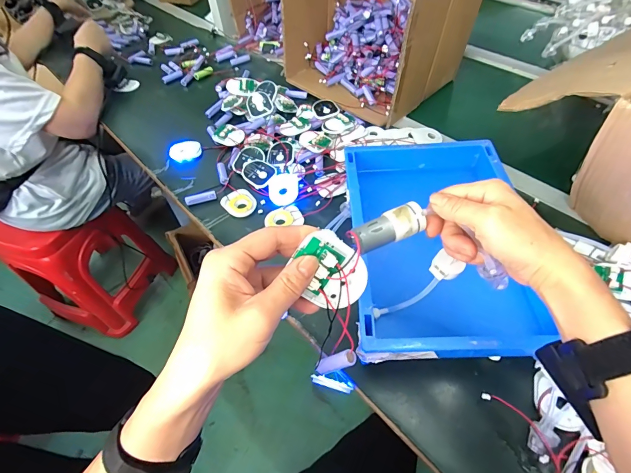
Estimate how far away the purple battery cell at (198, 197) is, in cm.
57.4
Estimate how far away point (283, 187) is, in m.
0.567
